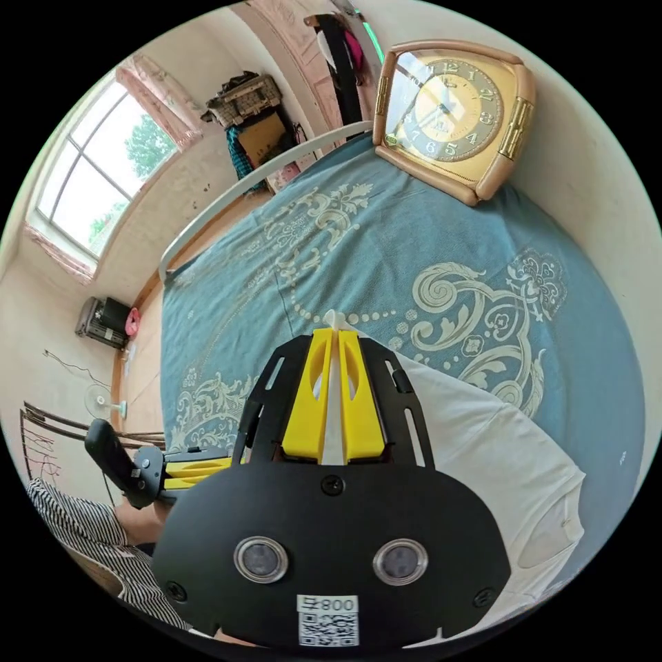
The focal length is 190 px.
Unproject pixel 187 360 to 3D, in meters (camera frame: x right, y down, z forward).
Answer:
(-0.329, 0.052, 0.363)

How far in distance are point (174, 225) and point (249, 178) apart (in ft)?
8.577

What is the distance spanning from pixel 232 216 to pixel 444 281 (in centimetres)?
241.3

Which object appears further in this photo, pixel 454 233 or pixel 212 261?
pixel 212 261

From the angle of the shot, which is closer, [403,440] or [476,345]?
[403,440]

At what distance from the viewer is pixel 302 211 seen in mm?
390

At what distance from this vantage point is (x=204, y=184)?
1563 millimetres

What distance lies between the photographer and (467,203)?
24.4cm

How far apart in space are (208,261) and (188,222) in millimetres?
2462

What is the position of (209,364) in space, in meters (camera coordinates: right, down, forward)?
(-0.243, 0.052, 0.334)

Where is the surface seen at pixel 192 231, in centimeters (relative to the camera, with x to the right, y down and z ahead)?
(-41.9, -31.4, 43.1)

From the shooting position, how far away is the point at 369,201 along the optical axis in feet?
1.070

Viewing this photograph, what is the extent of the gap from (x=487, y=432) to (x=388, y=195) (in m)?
0.421

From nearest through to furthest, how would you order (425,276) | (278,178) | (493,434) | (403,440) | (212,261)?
(403,440), (493,434), (425,276), (212,261), (278,178)

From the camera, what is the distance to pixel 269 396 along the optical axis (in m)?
0.075

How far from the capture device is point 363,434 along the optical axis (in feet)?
0.209

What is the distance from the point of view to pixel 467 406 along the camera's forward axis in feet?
0.569

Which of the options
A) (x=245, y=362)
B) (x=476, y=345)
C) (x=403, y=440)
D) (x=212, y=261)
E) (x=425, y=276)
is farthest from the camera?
(x=212, y=261)

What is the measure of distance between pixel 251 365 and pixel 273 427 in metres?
0.259

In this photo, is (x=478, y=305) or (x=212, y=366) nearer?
(x=478, y=305)

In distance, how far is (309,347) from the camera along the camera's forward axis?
0.332 ft

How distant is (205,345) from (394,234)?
0.419 meters

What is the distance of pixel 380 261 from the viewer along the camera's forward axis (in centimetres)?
27.5
